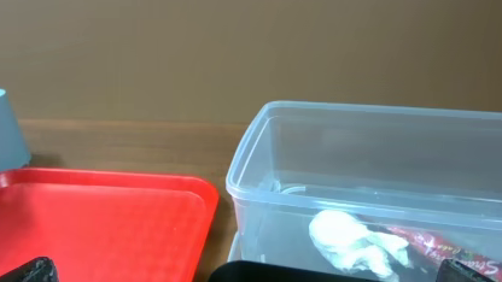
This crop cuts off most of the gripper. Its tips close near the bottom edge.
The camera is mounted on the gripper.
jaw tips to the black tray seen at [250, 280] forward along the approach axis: 156 millimetres
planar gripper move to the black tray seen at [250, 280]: 2 millimetres right and 157 millimetres down
